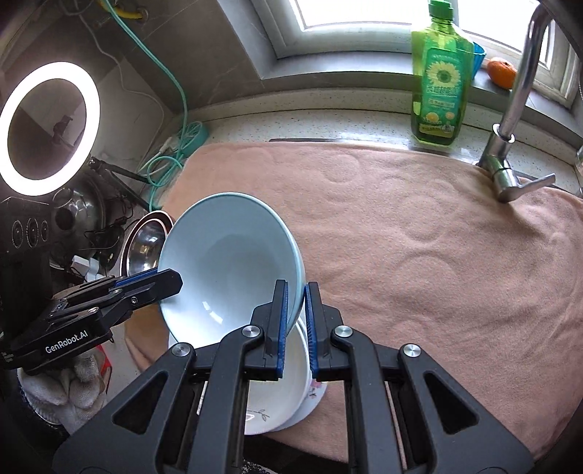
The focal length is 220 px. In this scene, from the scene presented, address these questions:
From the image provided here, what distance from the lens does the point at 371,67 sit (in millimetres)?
324

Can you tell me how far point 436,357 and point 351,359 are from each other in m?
0.20

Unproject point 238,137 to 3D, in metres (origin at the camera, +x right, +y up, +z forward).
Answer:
(-0.126, 0.215, 0.477)

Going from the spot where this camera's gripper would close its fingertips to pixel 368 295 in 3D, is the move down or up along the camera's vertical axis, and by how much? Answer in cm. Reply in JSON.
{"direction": "down", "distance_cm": 3.5}

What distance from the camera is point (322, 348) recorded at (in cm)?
7.2

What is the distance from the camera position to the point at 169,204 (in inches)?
15.62

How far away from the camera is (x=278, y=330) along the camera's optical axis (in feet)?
0.26

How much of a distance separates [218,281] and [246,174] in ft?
0.79

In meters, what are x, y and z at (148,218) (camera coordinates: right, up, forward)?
(-0.232, 0.020, 0.305)

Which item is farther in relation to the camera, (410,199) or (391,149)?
(391,149)

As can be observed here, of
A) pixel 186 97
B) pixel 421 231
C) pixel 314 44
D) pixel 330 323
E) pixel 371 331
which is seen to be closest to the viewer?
pixel 330 323

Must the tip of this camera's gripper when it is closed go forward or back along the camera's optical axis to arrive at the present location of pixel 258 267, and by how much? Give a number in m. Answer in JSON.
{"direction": "forward", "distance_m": 0.022}

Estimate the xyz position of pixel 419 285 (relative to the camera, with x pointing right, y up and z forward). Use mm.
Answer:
(139, -60, 216)

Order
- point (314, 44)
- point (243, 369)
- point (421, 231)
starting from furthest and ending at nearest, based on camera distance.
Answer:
point (314, 44)
point (421, 231)
point (243, 369)

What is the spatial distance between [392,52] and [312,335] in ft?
1.74

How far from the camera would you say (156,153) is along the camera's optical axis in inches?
20.99

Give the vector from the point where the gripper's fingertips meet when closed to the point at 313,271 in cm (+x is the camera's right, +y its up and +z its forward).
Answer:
(2.3, -1.2, 13.4)

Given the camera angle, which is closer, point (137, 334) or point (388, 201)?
point (388, 201)

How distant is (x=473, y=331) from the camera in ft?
0.57

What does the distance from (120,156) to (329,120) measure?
0.55m

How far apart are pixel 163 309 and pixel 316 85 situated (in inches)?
17.97

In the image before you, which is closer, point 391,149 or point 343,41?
point 391,149

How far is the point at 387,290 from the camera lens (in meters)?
0.23

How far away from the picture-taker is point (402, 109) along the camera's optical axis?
13.95 inches

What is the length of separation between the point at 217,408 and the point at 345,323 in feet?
0.69

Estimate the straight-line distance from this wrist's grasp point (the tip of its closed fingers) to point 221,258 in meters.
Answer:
0.07

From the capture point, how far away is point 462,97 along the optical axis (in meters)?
0.21
